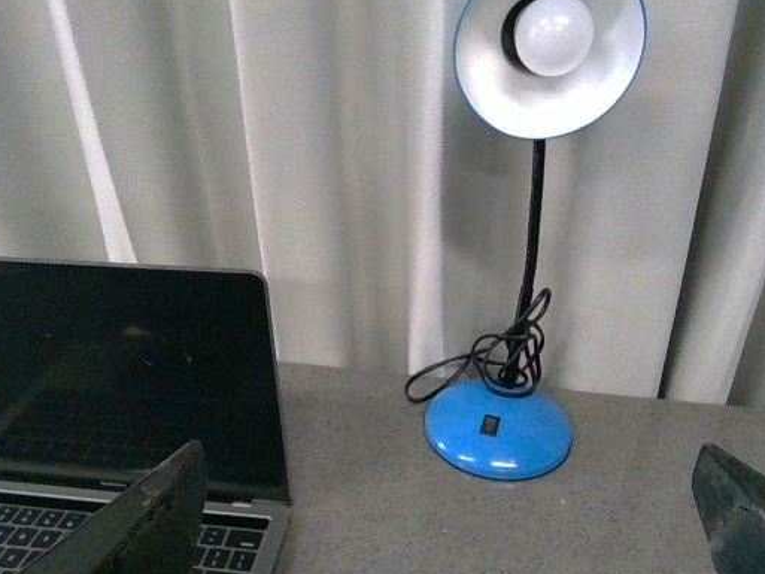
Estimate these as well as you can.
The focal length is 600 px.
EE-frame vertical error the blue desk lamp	0.045 metres up
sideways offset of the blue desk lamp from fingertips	0.092 metres right
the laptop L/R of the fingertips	Left
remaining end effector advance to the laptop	0.270 metres
